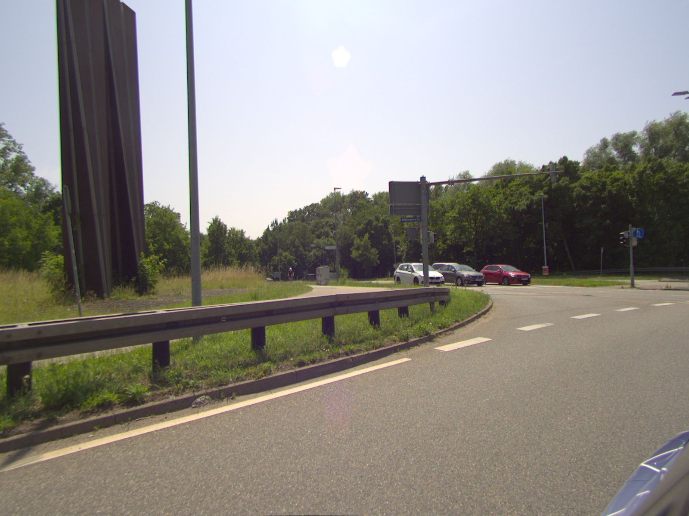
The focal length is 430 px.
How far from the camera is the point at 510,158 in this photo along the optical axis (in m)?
69.6

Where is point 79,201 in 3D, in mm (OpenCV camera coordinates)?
(-9634, -1964, 14829)

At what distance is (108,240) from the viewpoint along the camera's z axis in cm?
1691

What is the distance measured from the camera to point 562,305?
13.7 meters

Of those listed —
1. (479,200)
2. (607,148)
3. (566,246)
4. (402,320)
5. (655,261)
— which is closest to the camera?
(402,320)

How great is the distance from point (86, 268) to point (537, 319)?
1460 cm

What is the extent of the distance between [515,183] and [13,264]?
206 ft

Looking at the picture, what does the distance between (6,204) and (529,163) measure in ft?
220

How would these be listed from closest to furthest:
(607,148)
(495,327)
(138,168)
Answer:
(495,327)
(138,168)
(607,148)

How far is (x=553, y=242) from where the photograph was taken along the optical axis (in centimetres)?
5234

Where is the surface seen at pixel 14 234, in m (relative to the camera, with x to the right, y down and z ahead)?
(-33.92, -2.30, 41.45)

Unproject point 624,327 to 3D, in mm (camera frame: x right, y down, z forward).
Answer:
(5726, 1379, 9282)

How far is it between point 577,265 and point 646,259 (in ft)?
21.6

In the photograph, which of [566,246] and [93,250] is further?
[566,246]

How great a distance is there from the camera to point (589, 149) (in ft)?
208

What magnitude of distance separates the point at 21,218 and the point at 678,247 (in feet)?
222

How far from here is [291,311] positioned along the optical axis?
5651 mm

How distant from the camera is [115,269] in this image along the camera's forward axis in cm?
1687

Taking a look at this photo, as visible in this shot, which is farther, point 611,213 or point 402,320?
point 611,213

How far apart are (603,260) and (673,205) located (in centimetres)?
840

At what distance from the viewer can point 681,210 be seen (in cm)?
4374

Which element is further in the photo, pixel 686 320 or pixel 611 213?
pixel 611 213

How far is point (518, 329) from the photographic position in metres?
8.68
